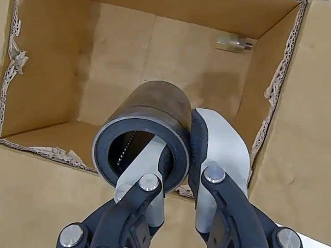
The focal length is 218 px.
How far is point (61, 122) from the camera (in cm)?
36.1
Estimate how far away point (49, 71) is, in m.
0.305
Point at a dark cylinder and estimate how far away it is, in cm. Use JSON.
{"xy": [150, 112], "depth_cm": 11.0}
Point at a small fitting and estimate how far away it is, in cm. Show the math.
Position in the image: (232, 42)
Endpoints: (216, 39), (252, 46)
Size in the image = √((252 - 216)² + (46 - 39)²) = 37 px
Physical size ≈ 6.0 cm
Distance from the camera = focal length · physical size / size in the image = 218 · 6.0 / 37 = 35.4 cm
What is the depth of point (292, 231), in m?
0.072
